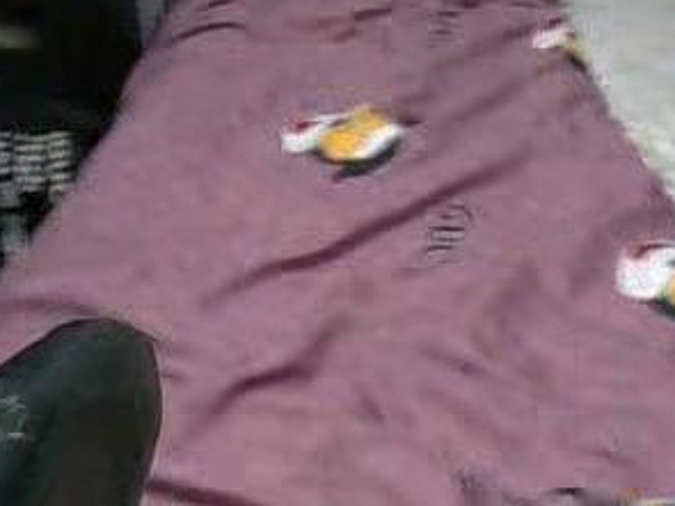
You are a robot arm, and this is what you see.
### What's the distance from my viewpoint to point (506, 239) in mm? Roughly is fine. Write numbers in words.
Five hundred sixty-seven millimetres.

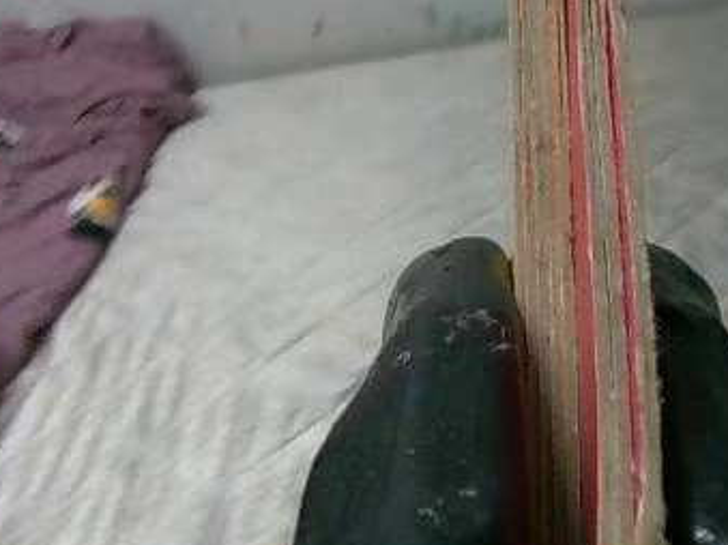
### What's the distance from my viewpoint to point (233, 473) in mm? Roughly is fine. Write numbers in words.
Six hundred seventy-two millimetres.

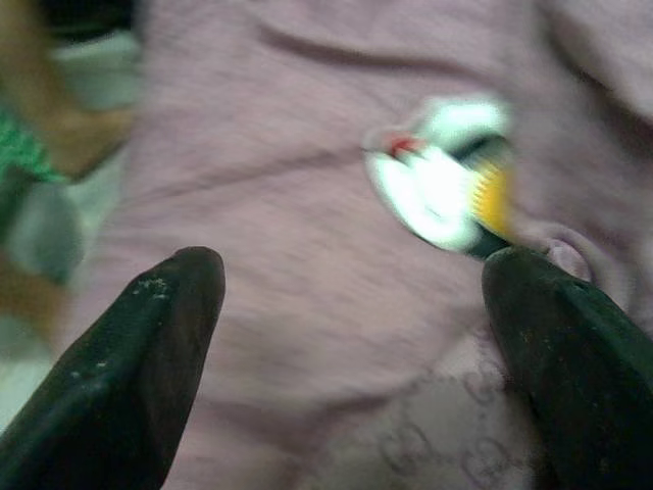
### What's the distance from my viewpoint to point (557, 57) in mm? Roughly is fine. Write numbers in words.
One hundred fifty millimetres.

